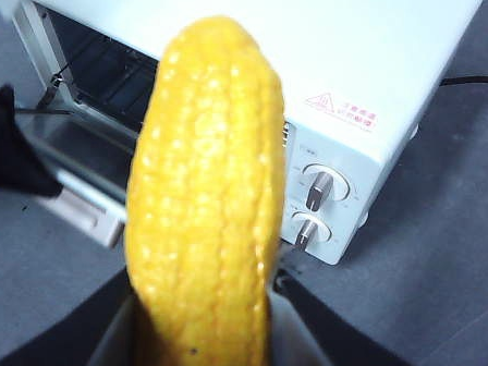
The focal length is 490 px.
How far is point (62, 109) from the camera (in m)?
0.587
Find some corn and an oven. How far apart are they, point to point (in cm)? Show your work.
Corn: pixel (206, 204), depth ~ 10.3 cm
Oven: pixel (282, 9), depth ~ 40.2 cm
Difference in the image plane ~ 15.9 cm
Depth difference = 40.2 - 10.3 = 29.9 cm
Straight-line distance = sqrt(difference in the image plane**2 + depth difference**2) = sqrt(15.9**2 + 29.9**2) = 33.9 cm
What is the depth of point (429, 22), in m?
0.387
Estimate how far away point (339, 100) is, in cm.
34.8
